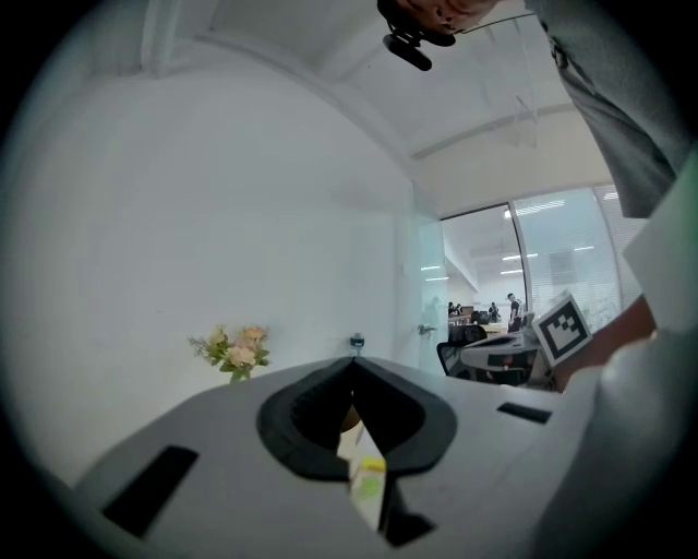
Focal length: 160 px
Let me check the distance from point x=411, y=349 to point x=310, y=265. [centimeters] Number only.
105.1

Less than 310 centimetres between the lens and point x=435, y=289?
yes

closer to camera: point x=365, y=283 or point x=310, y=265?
point x=310, y=265

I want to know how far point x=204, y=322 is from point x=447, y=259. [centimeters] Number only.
335.8

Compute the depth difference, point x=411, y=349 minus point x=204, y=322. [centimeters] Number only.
81.4

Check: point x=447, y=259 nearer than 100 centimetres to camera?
no

